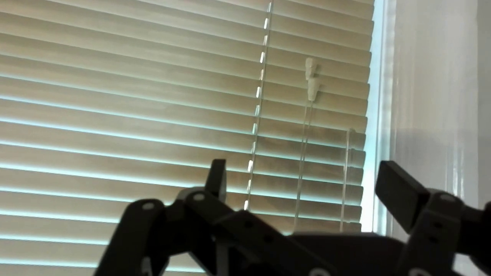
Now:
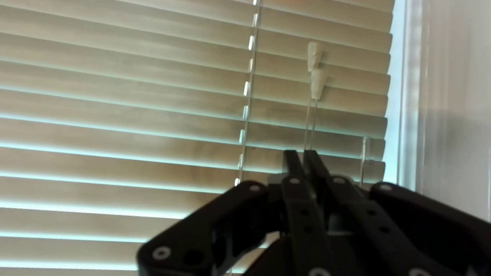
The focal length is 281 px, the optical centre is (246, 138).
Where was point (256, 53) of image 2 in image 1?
[266, 65]
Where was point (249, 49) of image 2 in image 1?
[260, 62]
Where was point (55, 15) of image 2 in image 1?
[118, 35]
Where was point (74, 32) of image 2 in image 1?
[132, 48]
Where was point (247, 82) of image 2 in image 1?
[258, 87]
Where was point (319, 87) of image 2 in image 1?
[314, 93]
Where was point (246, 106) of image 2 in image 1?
[258, 105]
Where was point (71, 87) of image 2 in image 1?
[129, 88]
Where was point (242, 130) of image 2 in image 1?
[255, 123]
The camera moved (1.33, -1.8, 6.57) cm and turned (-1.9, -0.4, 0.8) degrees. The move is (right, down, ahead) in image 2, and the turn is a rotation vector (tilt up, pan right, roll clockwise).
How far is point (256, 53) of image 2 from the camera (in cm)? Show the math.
Match in image 1: (266, 65)
Lens distortion: small
Without the rotation = (266, 65) rotated by (1.9, 0.4, -0.8) degrees = (267, 55)
Shift in x = 267 - 256 = 11 px
Pixels from centre = 267 - 246 = 21 px
Depth = (focal length × move right - pixels from centre × move ahead) / shift = (281 × 1.33 - 21 × 6.57) / 11 = (373.73 - 137.97) / 11 = 235.76 / 11 = 21.4 cm
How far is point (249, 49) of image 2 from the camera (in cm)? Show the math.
Match in image 1: (260, 62)
Lens distortion: small
Without the rotation = (260, 62) rotated by (1.9, 0.4, -0.8) degrees = (261, 52)
Shift in x = 261 - 249 = 12 px
Pixels from centre = 261 - 246 = 15 px
Depth = (focal length × move right - pixels from centre × move ahead) / shift = (281 × 1.33 - 15 × 6.57) / 12 = (373.73 - 98.55) / 12 = 275.18 / 12 = 22.9 cm
